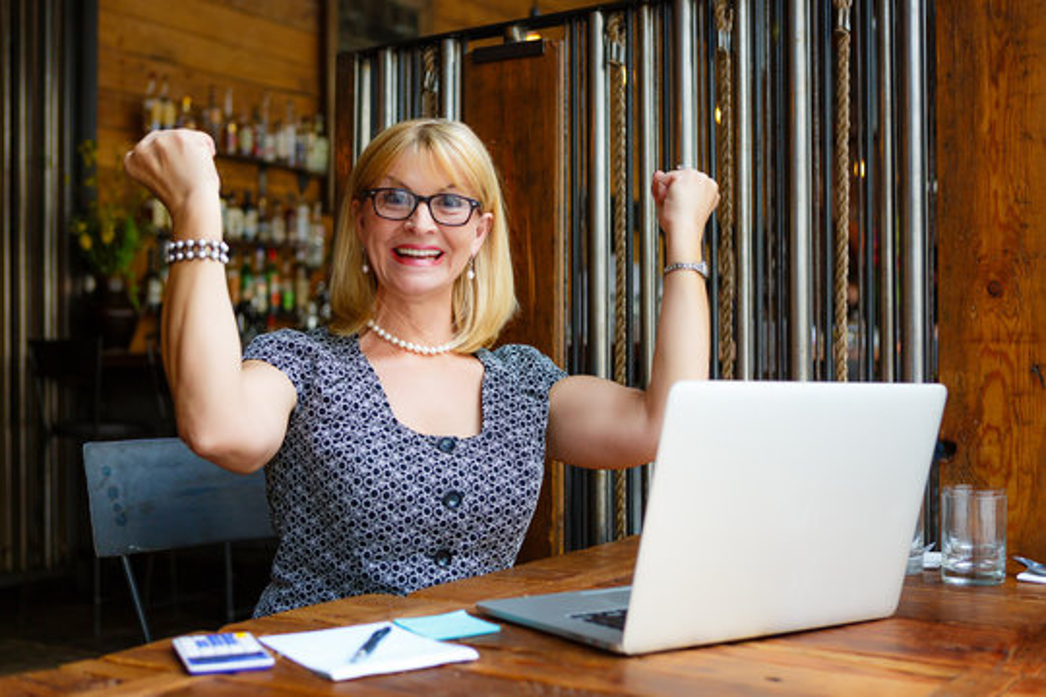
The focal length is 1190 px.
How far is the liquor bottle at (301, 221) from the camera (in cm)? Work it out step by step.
Edges: (302, 197), (302, 244)
Physical span: about 23.2 cm
Apparent span = 244 - 197 = 47 px
Depth = focal length * physical span / apparent span = 1190 * 23.2 / 47 = 587.4 cm
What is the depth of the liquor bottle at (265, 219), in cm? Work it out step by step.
Edges: (265, 196), (264, 242)
Physical span: about 22.4 cm
Apparent span = sqrt((265 - 264)^2 + (242 - 196)^2) = 46 px
Depth = focal length * physical span / apparent span = 1190 * 22.4 / 46 = 579.5 cm
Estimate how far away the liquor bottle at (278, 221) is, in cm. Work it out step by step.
Edges: (278, 203), (278, 244)
Physical span: about 19.9 cm
Apparent span = 244 - 203 = 41 px
Depth = focal length * physical span / apparent span = 1190 * 19.9 / 41 = 577.6 cm
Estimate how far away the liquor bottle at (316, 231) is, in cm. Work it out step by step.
Edges: (319, 204), (316, 267)
Physical span: about 31.4 cm
Apparent span = sqrt((319 - 316)^2 + (267 - 204)^2) = 63 px
Depth = focal length * physical span / apparent span = 1190 * 31.4 / 63 = 593.1 cm
